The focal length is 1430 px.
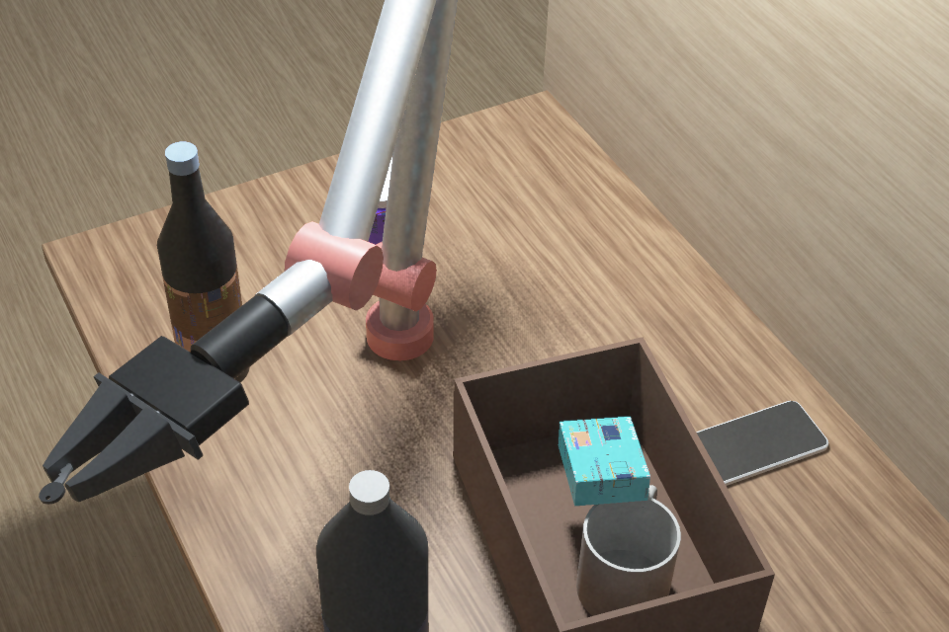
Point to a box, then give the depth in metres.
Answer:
(603,461), 1.332 metres

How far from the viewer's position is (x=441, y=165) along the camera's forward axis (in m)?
1.825

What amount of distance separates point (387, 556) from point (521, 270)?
660 millimetres

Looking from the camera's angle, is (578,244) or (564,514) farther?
(578,244)

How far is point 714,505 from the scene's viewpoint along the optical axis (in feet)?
4.394

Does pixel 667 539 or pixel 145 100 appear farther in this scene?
pixel 145 100

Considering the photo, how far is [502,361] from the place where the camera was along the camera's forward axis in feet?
5.205

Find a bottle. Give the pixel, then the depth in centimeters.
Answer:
(196, 255), 140.9 centimeters

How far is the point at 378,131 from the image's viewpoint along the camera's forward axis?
3.963 ft

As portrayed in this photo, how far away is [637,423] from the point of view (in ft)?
4.934

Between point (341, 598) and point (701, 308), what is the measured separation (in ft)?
2.272

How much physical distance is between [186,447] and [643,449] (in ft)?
1.902

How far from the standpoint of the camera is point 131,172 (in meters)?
2.754

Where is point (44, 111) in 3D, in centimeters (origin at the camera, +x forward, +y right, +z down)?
(288.3, -86.3, -41.2)

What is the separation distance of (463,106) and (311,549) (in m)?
1.661

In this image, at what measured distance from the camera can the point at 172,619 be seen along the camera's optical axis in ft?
6.743

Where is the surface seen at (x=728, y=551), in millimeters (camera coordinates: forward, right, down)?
(1330, 235, 219)

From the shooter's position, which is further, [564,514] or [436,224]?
[436,224]

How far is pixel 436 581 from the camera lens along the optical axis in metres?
1.382
